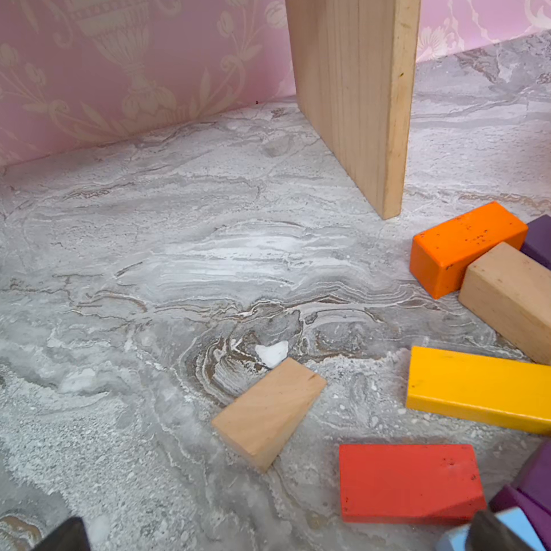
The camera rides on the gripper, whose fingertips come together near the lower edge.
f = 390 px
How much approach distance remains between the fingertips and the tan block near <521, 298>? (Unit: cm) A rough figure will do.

12 cm

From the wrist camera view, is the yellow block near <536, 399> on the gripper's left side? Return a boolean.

false

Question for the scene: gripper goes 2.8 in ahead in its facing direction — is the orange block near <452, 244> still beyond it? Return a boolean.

true

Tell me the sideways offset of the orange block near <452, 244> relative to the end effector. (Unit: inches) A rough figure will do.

4 in right

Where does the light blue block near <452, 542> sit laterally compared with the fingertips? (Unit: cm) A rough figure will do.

6 cm right

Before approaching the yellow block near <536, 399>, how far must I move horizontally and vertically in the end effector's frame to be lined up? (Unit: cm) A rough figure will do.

12 cm right, 3 cm down

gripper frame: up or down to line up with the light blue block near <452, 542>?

down

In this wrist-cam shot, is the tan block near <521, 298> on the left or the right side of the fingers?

right

